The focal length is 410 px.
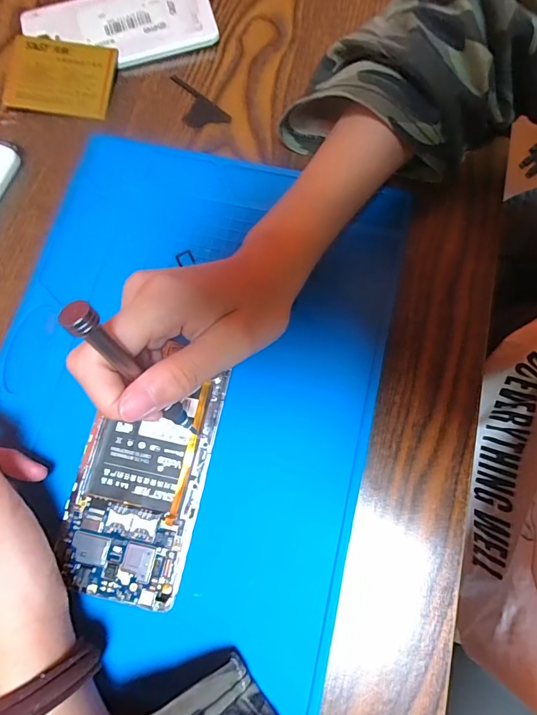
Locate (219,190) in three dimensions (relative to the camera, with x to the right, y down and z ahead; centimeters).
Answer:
(-3.2, -11.3, 28.2)

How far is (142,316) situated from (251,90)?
233mm

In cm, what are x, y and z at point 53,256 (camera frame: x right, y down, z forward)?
(-14.0, -6.6, 27.7)

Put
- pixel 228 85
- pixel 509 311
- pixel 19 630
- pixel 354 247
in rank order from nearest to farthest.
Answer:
pixel 19 630 → pixel 354 247 → pixel 228 85 → pixel 509 311

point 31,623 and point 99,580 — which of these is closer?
point 31,623

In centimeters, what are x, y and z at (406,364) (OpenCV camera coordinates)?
(8.4, 0.4, 24.5)

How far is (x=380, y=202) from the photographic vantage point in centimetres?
27.2

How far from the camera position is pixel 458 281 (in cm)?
26.3

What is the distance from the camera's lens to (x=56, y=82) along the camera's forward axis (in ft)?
1.004

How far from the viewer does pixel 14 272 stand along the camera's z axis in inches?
10.93

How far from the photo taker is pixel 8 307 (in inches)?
10.69

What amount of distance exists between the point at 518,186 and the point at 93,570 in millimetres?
740

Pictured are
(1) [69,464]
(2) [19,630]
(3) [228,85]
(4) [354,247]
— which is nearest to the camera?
(2) [19,630]

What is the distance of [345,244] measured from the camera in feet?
0.861

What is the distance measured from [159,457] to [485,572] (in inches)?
13.00

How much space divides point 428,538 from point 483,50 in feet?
0.864

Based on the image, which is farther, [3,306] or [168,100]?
[168,100]

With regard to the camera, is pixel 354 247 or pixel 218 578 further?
pixel 354 247

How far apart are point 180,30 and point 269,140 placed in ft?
0.378

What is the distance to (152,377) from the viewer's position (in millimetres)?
166

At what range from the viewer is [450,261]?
26.8 cm

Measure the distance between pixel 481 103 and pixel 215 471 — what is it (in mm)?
258

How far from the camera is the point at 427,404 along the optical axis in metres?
0.238
